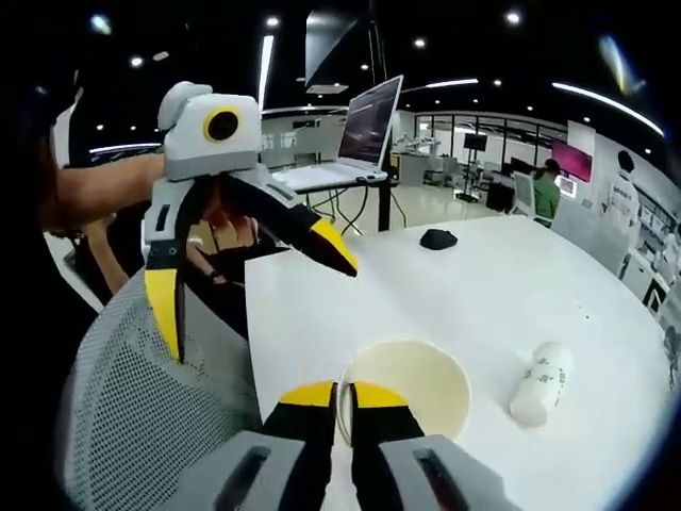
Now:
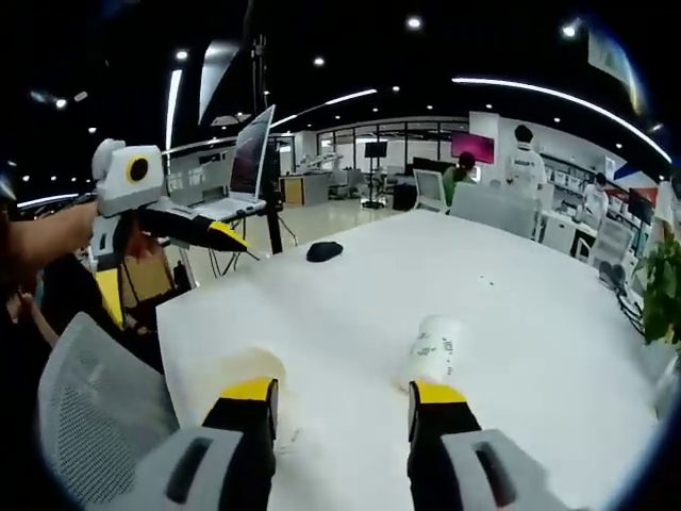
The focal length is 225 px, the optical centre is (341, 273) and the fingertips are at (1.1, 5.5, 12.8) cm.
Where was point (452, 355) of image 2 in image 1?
[562, 387]
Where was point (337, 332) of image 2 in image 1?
[454, 335]
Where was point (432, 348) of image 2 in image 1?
[550, 377]
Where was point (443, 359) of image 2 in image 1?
[556, 390]
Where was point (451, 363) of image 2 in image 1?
[560, 395]
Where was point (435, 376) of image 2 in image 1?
[546, 405]
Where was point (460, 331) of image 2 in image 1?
[571, 364]
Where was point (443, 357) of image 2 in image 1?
[556, 388]
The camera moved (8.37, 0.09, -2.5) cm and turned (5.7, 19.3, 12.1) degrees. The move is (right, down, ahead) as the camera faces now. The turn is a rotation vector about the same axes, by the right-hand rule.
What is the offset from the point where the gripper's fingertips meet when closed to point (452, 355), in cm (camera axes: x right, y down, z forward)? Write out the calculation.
In image 1: (562, 387)
Lens distortion: too large to triangulate
Depth by eye ≈ 21.2 cm
Right of the camera ≈ 12.1 cm
Down from the camera ≈ 8.9 cm
Offset = (right, down, depth) - fingertips = (12.1, 8.9, 21.2) - (1.1, 5.5, 12.8) = (11.0, 3.4, 8.4) cm
Between the fingers? no
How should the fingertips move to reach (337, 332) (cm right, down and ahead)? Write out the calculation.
In image 1: (454, 335)
Lens distortion: too large to triangulate
Depth by eye ≈ 33.3 cm
Right of the camera ≈ -0.5 cm
Down from the camera ≈ 9.0 cm
Offset = (right, down, depth) - fingertips = (-0.5, 9.0, 33.3) - (1.1, 5.5, 12.8) = (-1.6, 3.5, 20.5) cm
Between the fingers? no
